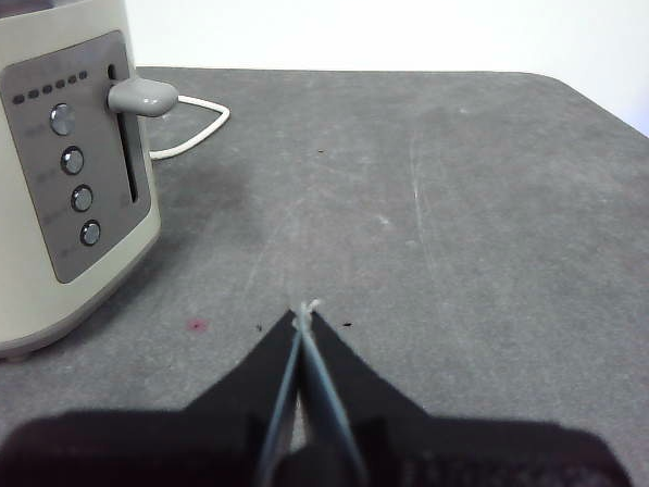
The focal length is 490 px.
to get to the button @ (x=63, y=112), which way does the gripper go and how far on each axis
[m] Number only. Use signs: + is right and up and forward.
[-0.112, 0.039, 0.114]

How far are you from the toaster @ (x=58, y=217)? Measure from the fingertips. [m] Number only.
0.159

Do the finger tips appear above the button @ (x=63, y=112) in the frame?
no

